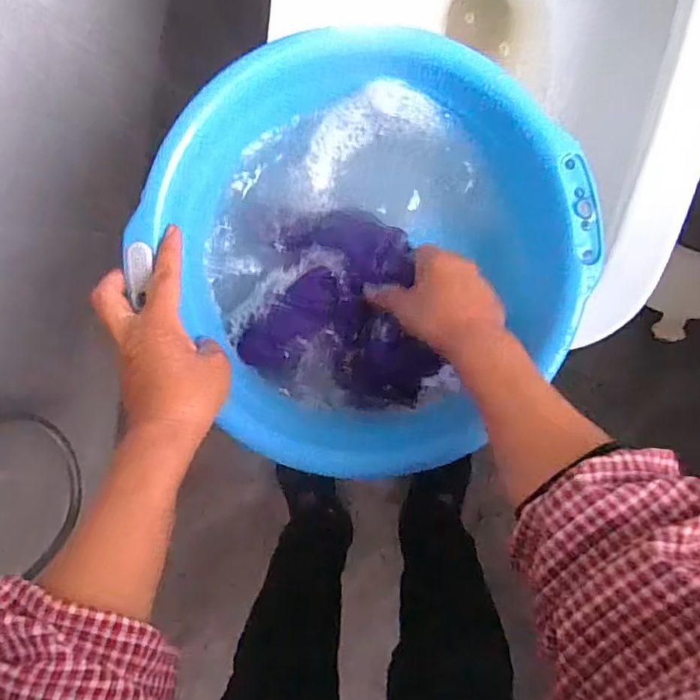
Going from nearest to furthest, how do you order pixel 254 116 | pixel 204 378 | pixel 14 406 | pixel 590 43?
pixel 204 378 < pixel 254 116 < pixel 590 43 < pixel 14 406

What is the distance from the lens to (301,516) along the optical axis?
2.919 feet

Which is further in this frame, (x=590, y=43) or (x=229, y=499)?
(x=229, y=499)

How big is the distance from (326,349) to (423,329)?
0.342 feet

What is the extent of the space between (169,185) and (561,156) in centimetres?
28.7

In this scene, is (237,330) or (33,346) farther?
(33,346)

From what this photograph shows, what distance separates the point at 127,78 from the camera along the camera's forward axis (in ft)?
2.571

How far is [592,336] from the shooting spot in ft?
1.747

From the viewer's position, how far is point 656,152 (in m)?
0.493

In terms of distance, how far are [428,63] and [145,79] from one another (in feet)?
1.924

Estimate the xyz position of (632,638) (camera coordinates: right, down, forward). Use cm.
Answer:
(12.2, 12.4, 24.8)

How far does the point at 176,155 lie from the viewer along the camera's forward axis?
39.7 centimetres

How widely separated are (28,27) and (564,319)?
602 mm

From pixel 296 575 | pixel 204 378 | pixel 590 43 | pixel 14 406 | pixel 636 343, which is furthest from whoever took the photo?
pixel 636 343

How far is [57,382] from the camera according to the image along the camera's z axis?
0.752m

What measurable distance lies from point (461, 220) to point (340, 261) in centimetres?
11.6

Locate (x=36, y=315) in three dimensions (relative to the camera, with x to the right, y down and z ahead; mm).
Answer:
(-390, -43, 694)

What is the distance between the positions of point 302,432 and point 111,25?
24.62 inches

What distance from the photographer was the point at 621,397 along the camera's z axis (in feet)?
3.362

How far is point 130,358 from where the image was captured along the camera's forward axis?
36.5 cm

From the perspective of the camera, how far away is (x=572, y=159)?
40.8 centimetres

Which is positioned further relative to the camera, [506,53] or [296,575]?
[296,575]

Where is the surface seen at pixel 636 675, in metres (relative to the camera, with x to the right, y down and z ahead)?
(0.121, 0.137, 0.245)
